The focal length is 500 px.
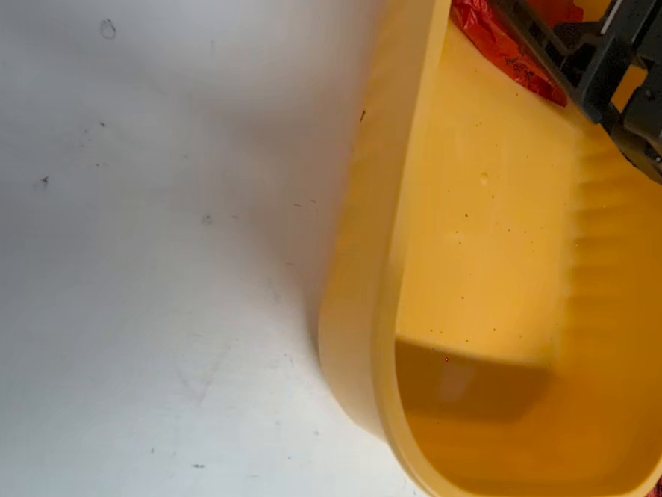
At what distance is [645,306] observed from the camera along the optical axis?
203 millimetres

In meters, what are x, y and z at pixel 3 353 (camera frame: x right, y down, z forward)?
(-0.083, 0.026, 0.156)

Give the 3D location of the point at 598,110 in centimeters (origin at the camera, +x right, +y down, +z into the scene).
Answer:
(8.4, -4.1, 14.4)

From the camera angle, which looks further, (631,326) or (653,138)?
(631,326)

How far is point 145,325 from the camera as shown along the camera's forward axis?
170mm

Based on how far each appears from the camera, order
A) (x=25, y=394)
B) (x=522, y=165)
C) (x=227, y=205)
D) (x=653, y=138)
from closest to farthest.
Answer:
(x=653, y=138)
(x=25, y=394)
(x=227, y=205)
(x=522, y=165)

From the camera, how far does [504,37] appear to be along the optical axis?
209 millimetres

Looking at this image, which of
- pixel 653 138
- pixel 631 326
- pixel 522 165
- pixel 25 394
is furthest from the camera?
pixel 522 165

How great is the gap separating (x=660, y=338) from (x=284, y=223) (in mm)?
165

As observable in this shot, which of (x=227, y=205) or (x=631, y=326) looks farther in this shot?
(x=631, y=326)

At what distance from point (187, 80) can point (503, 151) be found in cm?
13.8

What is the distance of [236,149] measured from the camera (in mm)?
185

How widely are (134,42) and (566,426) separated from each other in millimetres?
218

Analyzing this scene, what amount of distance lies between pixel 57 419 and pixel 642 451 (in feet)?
0.67

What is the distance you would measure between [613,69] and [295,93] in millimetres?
113

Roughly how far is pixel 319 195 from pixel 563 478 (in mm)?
138

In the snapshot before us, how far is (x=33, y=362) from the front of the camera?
158 mm

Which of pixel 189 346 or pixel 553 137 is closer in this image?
pixel 189 346

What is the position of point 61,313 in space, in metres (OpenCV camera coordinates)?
(-0.072, 0.017, 0.162)

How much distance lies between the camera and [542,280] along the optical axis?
0.24 meters

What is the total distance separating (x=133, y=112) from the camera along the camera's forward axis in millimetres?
172

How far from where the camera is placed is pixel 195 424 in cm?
17.4

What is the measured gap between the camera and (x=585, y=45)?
147 mm
